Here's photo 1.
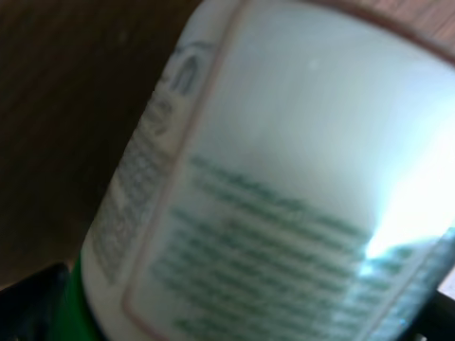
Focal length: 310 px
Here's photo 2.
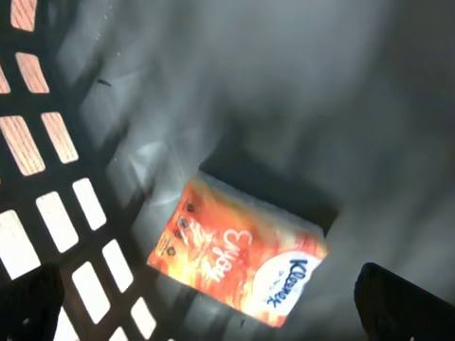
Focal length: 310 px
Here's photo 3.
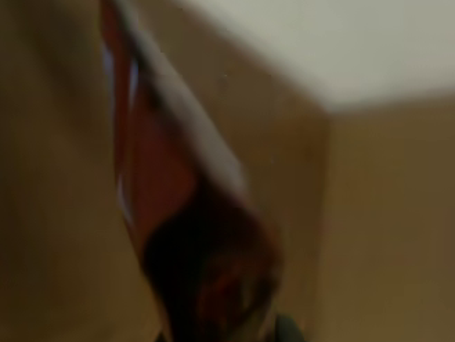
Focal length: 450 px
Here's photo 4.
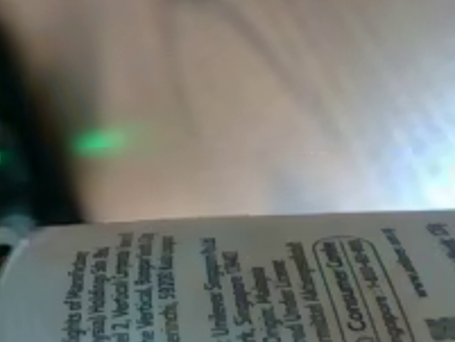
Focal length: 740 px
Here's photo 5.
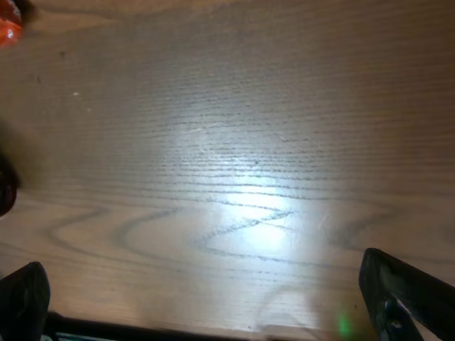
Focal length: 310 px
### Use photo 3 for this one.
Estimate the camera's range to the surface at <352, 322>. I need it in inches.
24.8

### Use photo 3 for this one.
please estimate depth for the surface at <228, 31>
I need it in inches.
19.3

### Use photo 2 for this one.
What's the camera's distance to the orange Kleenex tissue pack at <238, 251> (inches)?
5.6

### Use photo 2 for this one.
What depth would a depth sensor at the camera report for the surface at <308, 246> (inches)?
5.5

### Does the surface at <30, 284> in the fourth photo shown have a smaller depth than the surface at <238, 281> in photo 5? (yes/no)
yes

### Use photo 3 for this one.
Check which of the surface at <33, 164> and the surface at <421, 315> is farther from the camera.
surface at <421, 315>

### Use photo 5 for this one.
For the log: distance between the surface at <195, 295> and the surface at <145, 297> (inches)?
2.8

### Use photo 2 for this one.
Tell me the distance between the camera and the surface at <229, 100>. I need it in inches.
6.2

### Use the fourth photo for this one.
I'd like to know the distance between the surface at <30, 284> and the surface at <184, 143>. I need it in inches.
10.4

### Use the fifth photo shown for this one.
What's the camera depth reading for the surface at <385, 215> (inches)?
11.1

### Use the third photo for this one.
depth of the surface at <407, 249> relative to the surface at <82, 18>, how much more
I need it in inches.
10.7

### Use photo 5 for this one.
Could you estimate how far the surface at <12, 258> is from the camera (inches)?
15.6

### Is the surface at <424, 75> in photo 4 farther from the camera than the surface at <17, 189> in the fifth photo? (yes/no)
no

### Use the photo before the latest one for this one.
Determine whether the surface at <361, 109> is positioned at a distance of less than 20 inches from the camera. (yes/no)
yes

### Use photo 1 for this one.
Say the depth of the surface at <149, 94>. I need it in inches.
3.5

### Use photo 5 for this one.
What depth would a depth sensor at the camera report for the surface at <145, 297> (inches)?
15.2

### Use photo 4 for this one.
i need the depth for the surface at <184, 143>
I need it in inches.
13.3

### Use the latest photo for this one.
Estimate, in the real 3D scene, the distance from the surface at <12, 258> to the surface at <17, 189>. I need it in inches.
5.1

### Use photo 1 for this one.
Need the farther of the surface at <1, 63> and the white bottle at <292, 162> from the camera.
surface at <1, 63>

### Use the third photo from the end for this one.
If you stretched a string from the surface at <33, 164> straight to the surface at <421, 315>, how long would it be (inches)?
20.5

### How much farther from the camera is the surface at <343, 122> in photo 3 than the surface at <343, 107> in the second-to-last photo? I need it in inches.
17.6

